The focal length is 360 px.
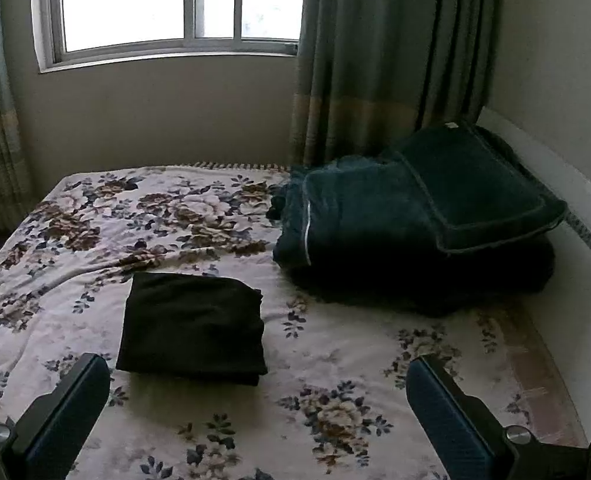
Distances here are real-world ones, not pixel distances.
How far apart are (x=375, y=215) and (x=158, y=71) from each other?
1324mm

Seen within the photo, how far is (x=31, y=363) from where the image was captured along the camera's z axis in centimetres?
76.1

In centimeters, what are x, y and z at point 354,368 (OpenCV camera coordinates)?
(16.2, 33.5, 91.0)

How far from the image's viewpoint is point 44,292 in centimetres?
97.0

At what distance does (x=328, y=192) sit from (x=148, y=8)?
1.49 m

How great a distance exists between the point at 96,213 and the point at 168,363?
0.86 metres

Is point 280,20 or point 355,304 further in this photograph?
point 280,20

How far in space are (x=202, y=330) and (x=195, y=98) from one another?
1.28 meters

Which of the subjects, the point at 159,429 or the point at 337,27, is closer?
the point at 159,429

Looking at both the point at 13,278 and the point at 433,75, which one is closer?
the point at 13,278

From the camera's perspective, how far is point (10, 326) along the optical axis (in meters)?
0.84

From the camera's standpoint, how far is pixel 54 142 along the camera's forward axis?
1741mm

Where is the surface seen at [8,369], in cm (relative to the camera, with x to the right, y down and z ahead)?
(-78.8, 36.0, 72.6)

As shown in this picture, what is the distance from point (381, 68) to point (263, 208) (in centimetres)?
87.1

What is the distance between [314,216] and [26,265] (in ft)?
3.40

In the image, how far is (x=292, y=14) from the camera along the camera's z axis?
5.305ft

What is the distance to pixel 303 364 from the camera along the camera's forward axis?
90.6 centimetres

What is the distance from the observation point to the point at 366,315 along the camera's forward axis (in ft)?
3.48

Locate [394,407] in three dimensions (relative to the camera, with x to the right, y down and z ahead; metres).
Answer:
(0.259, 0.414, 0.821)

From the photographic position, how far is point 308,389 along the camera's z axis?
847 mm

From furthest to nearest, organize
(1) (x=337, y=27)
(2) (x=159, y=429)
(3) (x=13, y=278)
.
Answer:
(1) (x=337, y=27) > (3) (x=13, y=278) > (2) (x=159, y=429)

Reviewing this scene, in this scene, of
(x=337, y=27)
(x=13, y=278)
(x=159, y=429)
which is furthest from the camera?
(x=337, y=27)

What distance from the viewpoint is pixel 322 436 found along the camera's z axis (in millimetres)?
750
